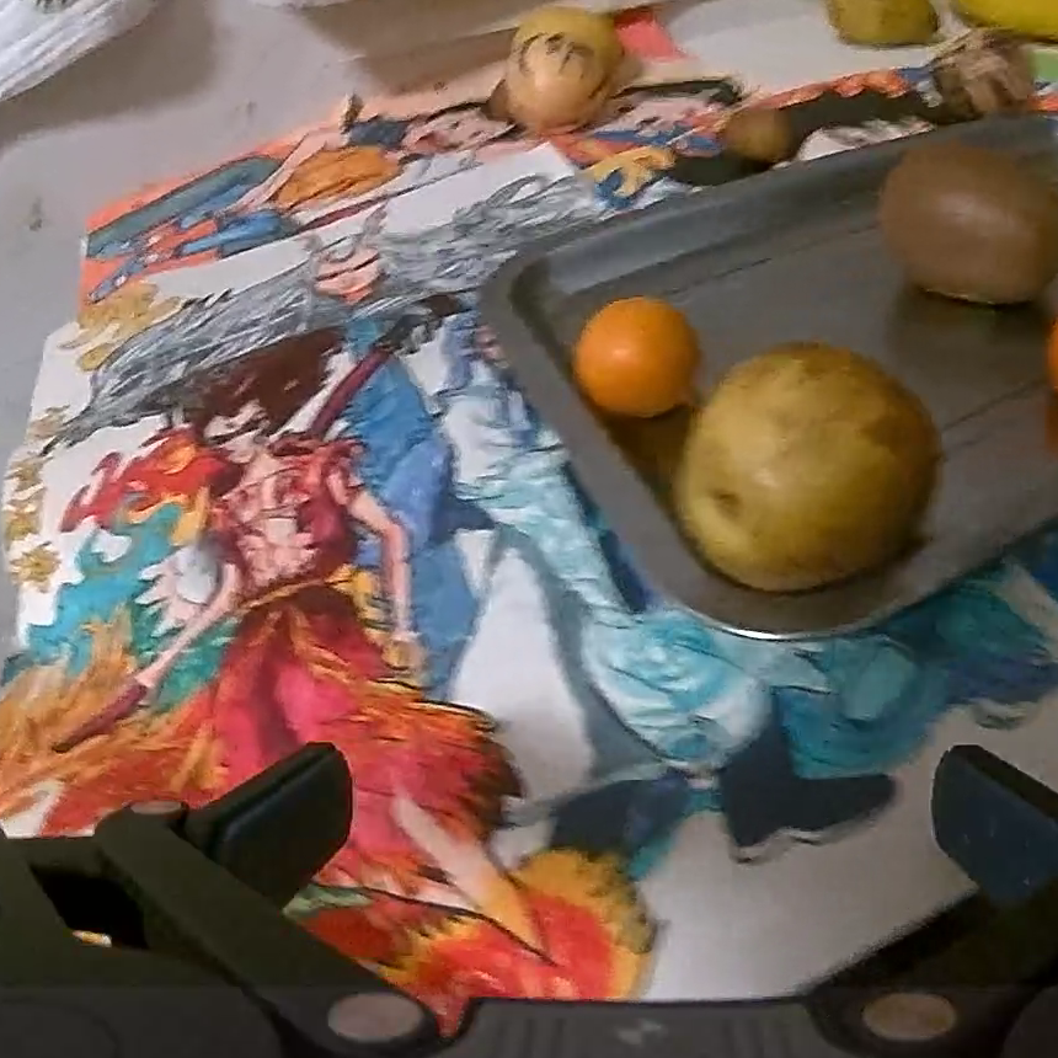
The kiwi located at (976, 223) lies at roughly 253 mm from the camera.
The physical width of the yellow-brown fruit located at (807, 466) comes out to 54 mm.
